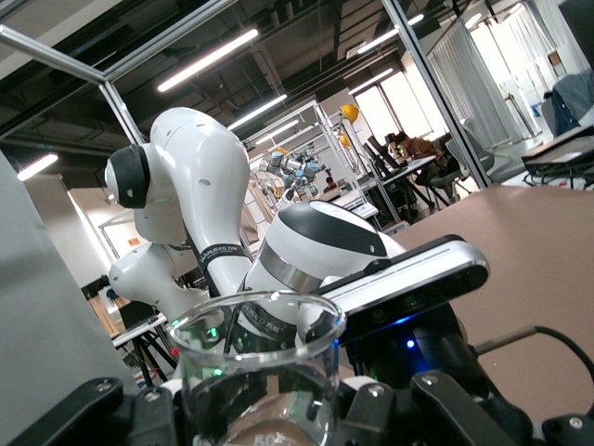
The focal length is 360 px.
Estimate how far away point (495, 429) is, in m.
0.082
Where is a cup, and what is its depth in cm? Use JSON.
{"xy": [275, 400], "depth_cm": 9.3}
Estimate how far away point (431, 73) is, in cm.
136.2
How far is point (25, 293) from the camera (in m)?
1.366
